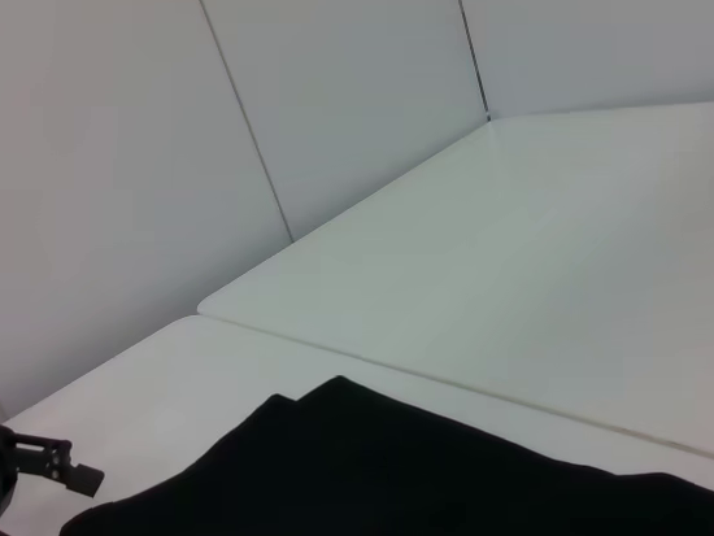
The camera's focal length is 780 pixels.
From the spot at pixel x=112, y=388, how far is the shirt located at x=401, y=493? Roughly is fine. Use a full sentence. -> The real-world distance between the spot at pixel x=112, y=388 and the shirt located at x=401, y=493 is approximately 396 mm.
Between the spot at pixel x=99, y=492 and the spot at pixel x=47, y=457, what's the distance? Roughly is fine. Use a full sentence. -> The estimated distance from the spot at pixel x=47, y=457 to the spot at pixel x=99, y=492 is 80 mm.
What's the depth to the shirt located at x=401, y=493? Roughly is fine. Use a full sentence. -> Measured from the camera, the shirt located at x=401, y=493 is 489 mm away.
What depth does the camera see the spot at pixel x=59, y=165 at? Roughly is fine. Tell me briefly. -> The spot at pixel x=59, y=165 sits 840 mm from the camera.
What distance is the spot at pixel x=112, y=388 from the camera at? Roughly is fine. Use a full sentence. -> The camera sees the spot at pixel x=112, y=388 at a depth of 781 mm.
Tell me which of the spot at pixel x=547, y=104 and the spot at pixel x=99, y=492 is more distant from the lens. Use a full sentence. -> Looking at the spot at pixel x=547, y=104 and the spot at pixel x=99, y=492, the one further back is the spot at pixel x=547, y=104.
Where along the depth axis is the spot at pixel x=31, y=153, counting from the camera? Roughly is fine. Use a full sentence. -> Relative to the camera, the spot at pixel x=31, y=153 sits at a depth of 822 mm.
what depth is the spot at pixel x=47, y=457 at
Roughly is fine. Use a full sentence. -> In camera coordinates, the spot at pixel x=47, y=457 has a depth of 546 mm.
